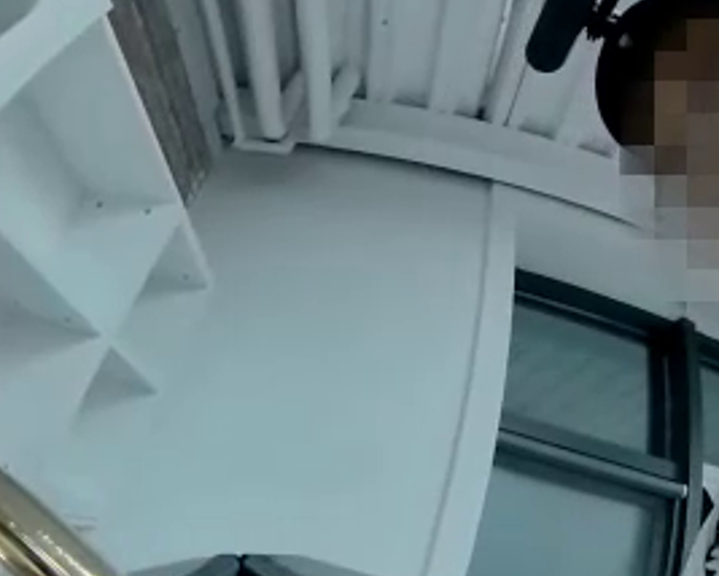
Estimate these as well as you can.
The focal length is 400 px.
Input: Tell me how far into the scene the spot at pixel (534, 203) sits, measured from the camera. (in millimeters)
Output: 1584 mm
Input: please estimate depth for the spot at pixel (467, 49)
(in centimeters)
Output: 145.3 cm
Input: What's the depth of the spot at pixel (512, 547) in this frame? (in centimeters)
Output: 122.1 cm
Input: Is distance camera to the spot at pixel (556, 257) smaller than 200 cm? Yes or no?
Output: yes
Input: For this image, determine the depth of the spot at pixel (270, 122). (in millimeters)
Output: 1319 mm
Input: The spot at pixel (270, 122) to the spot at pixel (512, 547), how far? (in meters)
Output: 1.623 m
